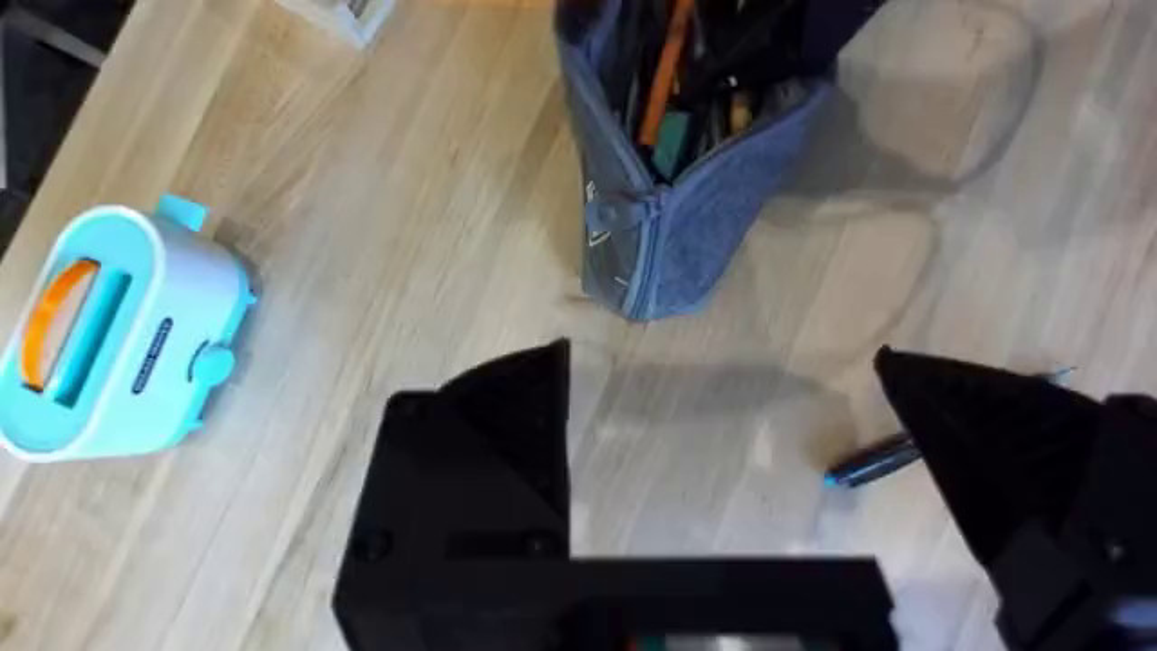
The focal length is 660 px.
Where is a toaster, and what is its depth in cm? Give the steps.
Location: (112, 335)
Opposite edges: (73, 458), (192, 200)
Span in pixels = sqrt((192 - 73)**2 + (458 - 200)**2) = 284 px
Physical span ~ 14.6 cm
Distance = focal length * physical span / span in pixels = 660 * 14.6 / 284 = 33.9 cm
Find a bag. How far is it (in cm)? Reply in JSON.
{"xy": [687, 178], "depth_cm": 30.1}
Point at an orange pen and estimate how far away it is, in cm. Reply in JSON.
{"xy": [662, 76], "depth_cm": 37.2}
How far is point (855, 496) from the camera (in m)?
0.371
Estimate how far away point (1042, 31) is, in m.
0.393
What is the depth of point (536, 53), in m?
0.425
